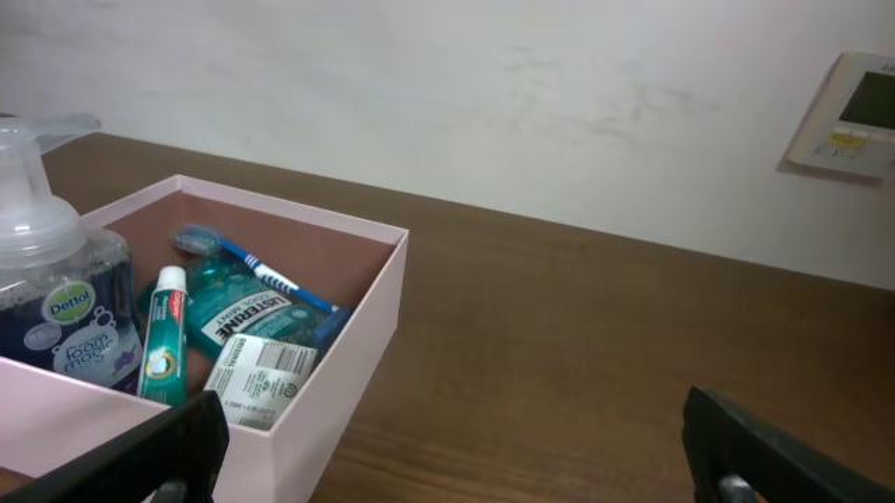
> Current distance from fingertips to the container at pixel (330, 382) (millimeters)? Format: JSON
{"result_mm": 154}
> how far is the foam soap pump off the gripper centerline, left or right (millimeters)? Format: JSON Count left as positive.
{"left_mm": 195}
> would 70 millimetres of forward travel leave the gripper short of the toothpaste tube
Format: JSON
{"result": true}
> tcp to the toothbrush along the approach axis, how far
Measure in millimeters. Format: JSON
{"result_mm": 250}
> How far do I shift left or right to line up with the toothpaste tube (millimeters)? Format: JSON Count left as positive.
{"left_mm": 174}
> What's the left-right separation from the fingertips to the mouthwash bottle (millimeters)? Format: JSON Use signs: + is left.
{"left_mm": 134}
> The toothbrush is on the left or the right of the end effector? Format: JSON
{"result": "left"}
